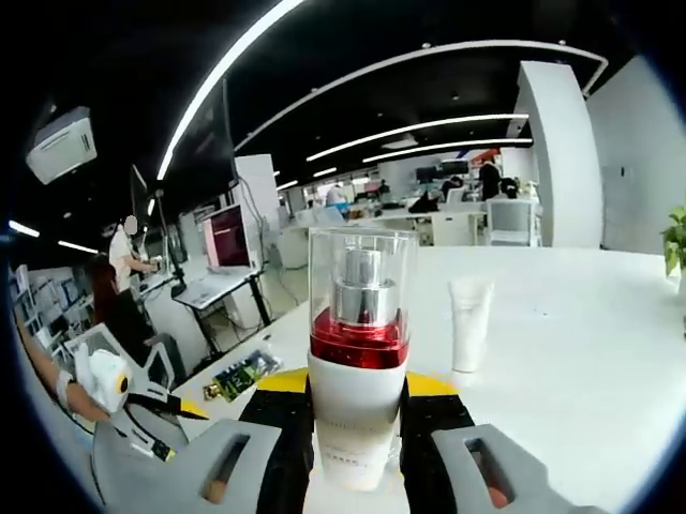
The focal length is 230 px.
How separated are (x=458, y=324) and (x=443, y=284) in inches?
16.58

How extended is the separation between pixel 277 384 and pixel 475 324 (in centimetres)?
25.9

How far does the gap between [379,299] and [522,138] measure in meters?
6.08

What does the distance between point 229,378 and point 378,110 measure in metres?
4.28

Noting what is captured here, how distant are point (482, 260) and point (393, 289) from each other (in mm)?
850

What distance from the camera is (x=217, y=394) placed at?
349 millimetres

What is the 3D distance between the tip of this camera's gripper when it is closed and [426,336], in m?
0.36

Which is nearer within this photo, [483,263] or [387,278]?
[387,278]

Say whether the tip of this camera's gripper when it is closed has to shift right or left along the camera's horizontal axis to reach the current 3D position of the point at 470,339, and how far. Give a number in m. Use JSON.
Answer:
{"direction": "right", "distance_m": 0.140}

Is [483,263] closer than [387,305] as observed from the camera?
No

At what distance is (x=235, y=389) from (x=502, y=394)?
48.5 centimetres

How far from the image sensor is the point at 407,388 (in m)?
0.09

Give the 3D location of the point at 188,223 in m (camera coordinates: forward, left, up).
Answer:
(3.907, 3.703, 0.993)

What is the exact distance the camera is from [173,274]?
112.1 cm

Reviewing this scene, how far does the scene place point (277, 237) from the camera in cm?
386.2

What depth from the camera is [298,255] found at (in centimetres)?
377.6

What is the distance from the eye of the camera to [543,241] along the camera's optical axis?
2034mm

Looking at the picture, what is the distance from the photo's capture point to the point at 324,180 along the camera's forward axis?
520.1 cm

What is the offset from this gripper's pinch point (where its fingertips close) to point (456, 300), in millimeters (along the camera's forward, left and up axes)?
(140, -115, 15)

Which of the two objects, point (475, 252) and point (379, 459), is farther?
point (475, 252)

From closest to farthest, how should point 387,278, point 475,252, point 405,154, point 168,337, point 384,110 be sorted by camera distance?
point 387,278
point 475,252
point 168,337
point 384,110
point 405,154

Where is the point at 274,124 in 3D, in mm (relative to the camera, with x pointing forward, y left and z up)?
(3203, 1430, 2518)

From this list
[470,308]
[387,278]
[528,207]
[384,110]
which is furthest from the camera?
[384,110]

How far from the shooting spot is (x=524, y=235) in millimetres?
1525

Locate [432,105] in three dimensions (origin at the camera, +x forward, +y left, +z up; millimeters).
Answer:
(3115, -1352, 2912)

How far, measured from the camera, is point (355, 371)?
0.07 m

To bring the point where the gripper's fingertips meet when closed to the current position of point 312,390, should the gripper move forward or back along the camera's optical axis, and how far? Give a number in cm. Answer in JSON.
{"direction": "back", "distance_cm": 4.3}
